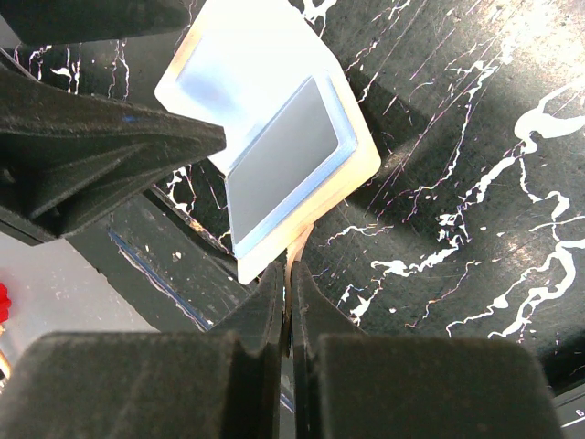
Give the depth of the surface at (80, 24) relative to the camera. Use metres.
Depth: 0.162 metres.
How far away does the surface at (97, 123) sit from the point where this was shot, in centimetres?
Depth: 10.8 centimetres.
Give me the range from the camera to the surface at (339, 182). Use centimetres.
14.9 centimetres from the camera.
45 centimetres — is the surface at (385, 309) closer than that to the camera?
Yep.
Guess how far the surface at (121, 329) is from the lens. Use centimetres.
The depth is 37.4 centimetres.
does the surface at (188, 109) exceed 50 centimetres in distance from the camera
Nope.
